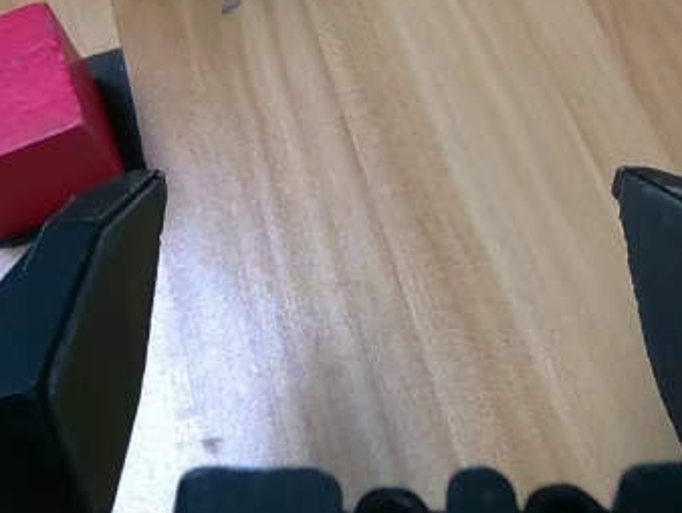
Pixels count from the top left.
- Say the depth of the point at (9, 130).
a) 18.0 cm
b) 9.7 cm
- a) 18.0 cm
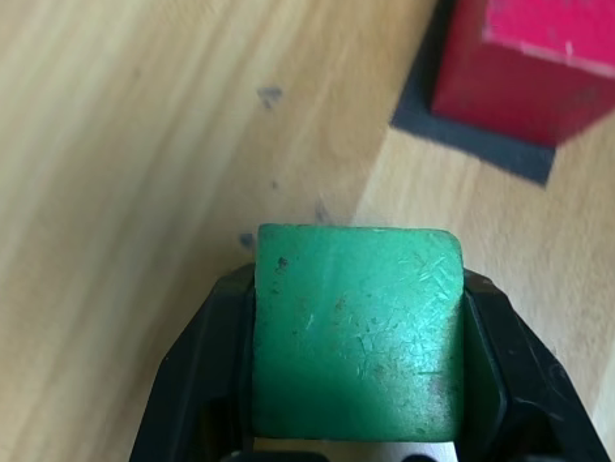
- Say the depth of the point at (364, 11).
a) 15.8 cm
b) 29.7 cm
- a) 15.8 cm
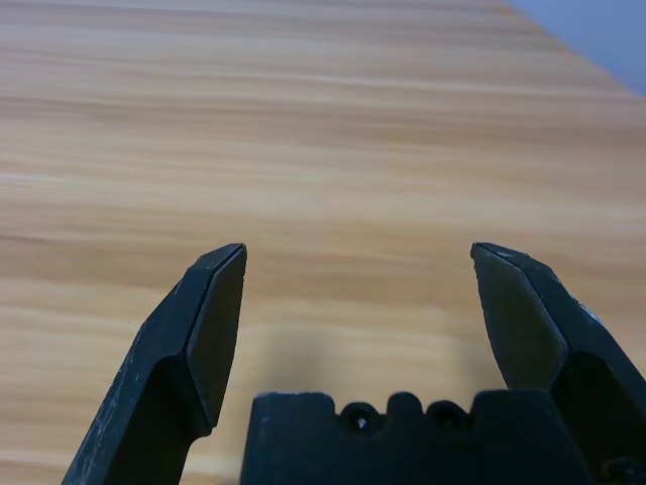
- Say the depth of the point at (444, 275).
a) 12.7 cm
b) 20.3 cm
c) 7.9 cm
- b) 20.3 cm
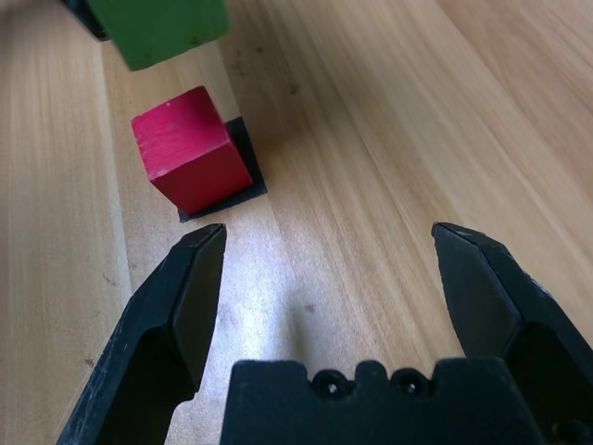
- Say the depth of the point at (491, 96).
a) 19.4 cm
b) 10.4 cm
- a) 19.4 cm
